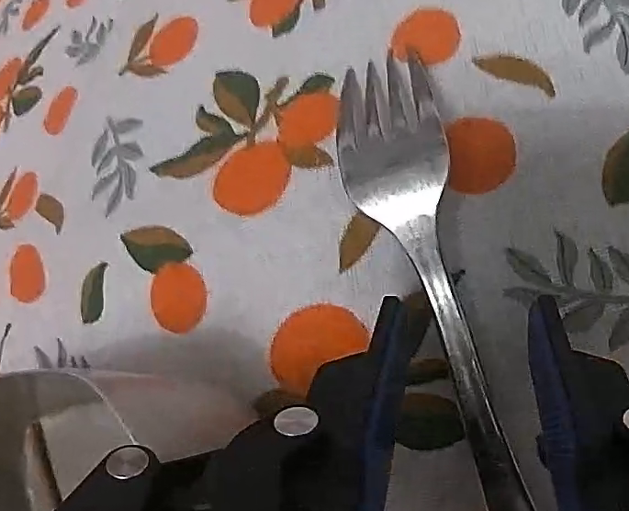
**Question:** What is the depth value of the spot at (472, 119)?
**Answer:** Approximately 14.1 centimeters.

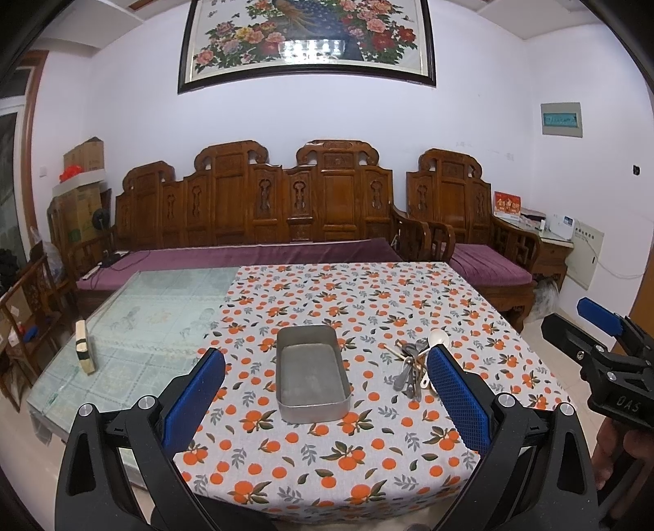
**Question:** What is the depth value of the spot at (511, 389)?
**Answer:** Approximately 38.8 centimeters.

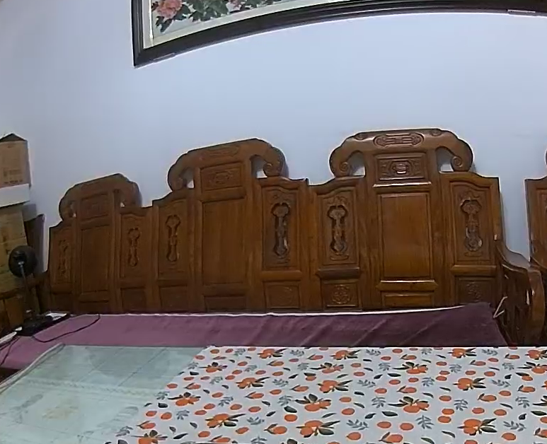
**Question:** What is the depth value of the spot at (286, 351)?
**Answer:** Approximately 93.4 centimeters.

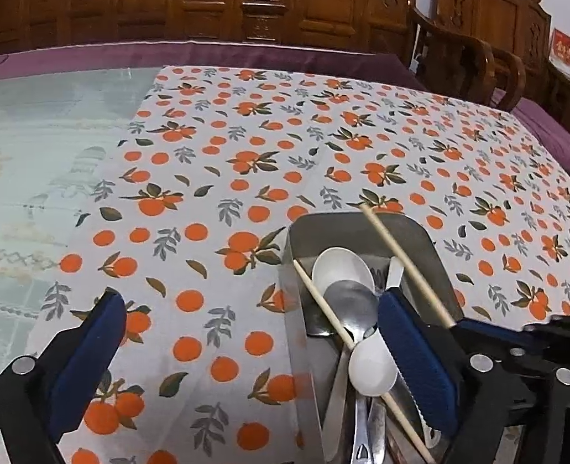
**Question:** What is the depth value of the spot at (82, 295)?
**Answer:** Approximately 24.3 centimeters.

